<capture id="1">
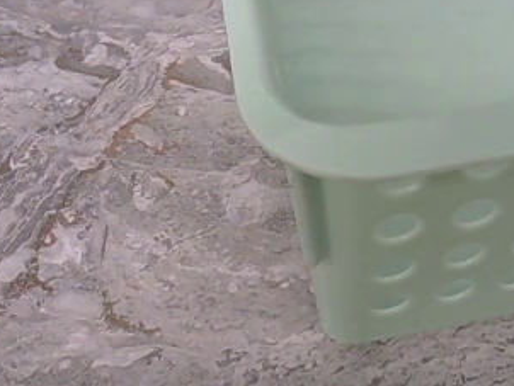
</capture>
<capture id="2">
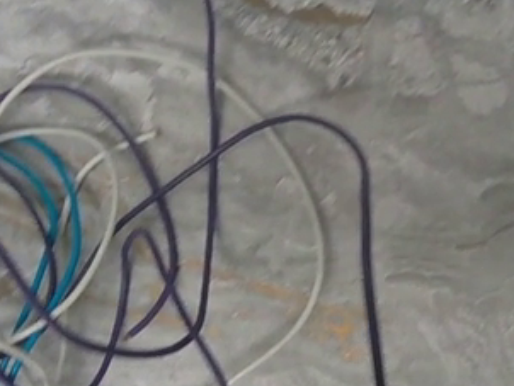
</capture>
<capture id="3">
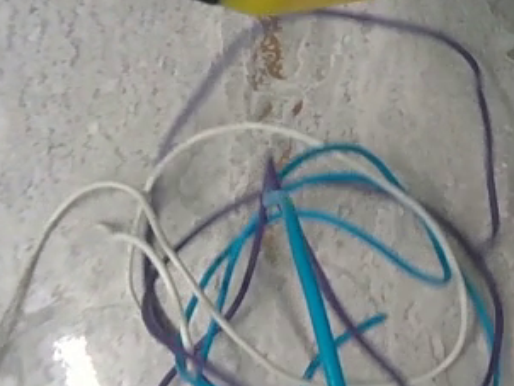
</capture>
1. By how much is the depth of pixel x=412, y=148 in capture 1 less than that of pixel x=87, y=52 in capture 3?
121 millimetres
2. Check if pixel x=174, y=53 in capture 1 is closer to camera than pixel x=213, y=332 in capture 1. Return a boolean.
False
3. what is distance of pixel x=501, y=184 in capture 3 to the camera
172 millimetres
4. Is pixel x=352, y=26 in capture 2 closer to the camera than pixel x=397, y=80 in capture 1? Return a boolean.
True
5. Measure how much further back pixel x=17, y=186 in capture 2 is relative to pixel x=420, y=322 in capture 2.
34 millimetres
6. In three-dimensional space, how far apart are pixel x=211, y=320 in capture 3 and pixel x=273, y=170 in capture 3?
44 millimetres
